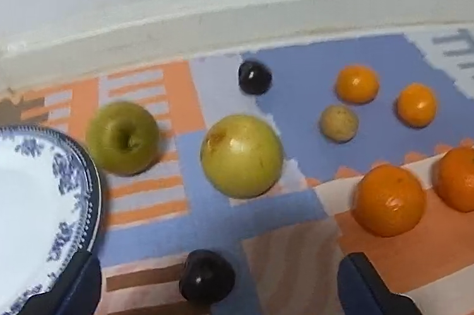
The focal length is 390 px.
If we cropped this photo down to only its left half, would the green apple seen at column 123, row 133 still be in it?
yes
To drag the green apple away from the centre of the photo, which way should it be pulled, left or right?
left
